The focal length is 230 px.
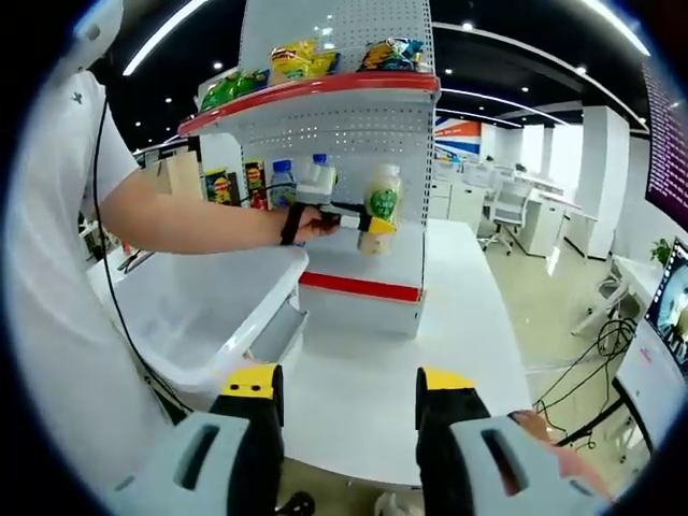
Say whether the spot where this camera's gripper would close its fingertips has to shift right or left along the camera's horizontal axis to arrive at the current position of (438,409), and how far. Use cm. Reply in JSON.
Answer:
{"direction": "right", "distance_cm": 1.8}

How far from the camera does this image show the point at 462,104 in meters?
4.442

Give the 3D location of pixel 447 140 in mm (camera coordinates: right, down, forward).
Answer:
(2582, -3282, 5309)

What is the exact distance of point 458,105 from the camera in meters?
4.508

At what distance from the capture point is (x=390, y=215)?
405mm

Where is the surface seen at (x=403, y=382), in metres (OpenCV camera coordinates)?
(0.096, 0.242, 0.390)

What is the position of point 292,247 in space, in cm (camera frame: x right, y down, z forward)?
(-11.2, -1.9, 40.0)

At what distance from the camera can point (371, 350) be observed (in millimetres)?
464

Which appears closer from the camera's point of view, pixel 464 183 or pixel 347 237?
pixel 347 237

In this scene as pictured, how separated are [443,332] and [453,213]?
2.235 m

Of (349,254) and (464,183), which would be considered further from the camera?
(464,183)

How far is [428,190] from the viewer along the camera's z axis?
2.116 feet

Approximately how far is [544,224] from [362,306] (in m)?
2.927

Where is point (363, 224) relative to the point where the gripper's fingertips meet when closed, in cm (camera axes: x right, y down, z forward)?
(0.4, -11.4, 25.7)

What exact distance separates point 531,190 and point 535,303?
1.358 metres

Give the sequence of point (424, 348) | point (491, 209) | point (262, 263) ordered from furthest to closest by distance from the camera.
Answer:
1. point (491, 209)
2. point (424, 348)
3. point (262, 263)

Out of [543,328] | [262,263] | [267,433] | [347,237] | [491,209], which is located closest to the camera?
[267,433]

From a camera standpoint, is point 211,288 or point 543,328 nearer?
point 211,288

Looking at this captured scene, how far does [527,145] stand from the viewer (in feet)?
13.744

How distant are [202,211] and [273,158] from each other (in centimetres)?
52.6

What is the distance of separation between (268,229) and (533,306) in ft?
7.213

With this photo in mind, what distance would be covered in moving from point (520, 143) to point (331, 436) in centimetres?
694.4

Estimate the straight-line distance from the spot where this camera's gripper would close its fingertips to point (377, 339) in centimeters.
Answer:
38.8

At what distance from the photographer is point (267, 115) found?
1.981 ft

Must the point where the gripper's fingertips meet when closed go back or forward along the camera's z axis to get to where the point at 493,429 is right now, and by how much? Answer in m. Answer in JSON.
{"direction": "back", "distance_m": 0.085}

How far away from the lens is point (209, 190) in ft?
1.608

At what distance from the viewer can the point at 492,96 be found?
9.961 ft
